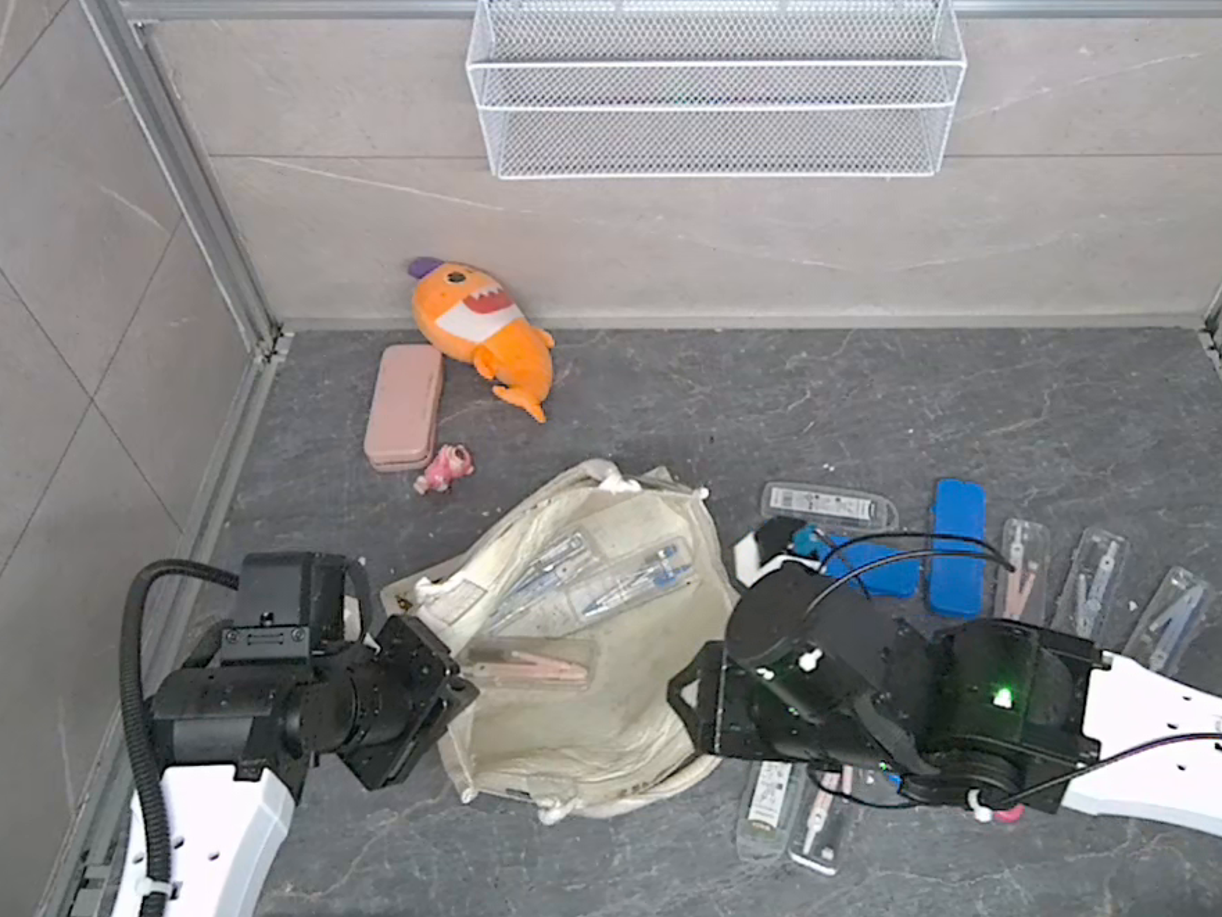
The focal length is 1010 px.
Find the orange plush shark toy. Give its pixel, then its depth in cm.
(466, 315), 112.9 cm
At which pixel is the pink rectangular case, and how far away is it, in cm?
(404, 405), 112.6 cm
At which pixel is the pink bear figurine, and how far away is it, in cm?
(450, 464), 107.2 cm
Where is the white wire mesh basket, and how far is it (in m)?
(703, 96), 0.901 m
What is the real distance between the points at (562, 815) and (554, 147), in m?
0.605
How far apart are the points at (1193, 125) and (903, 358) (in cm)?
39.0
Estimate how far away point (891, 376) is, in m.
1.183
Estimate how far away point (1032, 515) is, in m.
1.057
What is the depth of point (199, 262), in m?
1.141
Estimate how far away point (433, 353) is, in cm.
116.5
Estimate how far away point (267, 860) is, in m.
0.500
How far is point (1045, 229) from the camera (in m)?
1.159
